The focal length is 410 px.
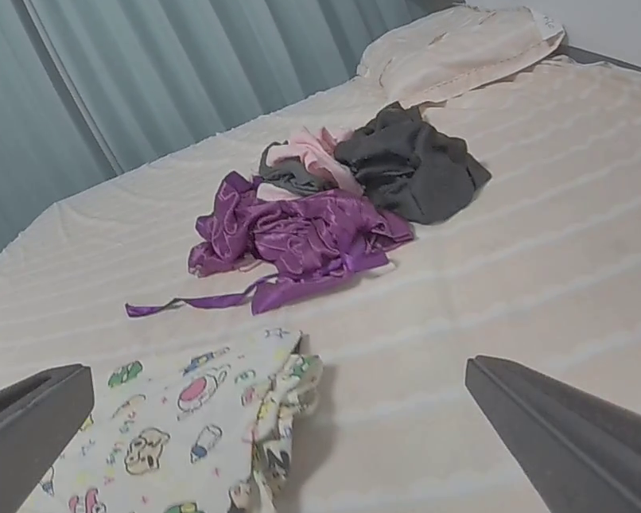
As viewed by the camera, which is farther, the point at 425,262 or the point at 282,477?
the point at 425,262

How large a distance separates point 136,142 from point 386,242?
1704 millimetres

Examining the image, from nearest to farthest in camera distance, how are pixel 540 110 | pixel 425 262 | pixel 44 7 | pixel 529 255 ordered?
pixel 529 255, pixel 425 262, pixel 540 110, pixel 44 7

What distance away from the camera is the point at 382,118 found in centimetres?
67.9

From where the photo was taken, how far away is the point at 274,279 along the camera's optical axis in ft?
1.759

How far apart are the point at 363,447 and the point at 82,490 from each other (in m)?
0.266

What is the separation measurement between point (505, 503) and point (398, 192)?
380 millimetres

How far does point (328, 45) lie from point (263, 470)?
1648 mm

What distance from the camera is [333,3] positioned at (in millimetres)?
1517

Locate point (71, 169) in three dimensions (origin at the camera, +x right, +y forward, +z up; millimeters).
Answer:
(-1313, 1899, 415)

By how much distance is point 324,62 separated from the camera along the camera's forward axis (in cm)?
162.7

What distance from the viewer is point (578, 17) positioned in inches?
25.83

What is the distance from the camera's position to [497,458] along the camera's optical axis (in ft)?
0.945

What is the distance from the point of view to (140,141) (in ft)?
5.992

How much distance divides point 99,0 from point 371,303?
1.815 meters

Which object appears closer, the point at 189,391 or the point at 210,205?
the point at 189,391

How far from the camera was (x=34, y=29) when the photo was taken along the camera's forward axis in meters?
1.482

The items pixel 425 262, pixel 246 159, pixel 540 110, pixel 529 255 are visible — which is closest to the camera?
pixel 529 255

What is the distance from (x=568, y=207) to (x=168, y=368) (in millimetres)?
508

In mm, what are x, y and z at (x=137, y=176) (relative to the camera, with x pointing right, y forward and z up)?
(-711, 1481, 295)

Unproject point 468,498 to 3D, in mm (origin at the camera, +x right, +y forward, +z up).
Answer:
(105, 274, -172)

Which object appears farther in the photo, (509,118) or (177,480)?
(509,118)

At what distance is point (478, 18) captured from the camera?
936mm
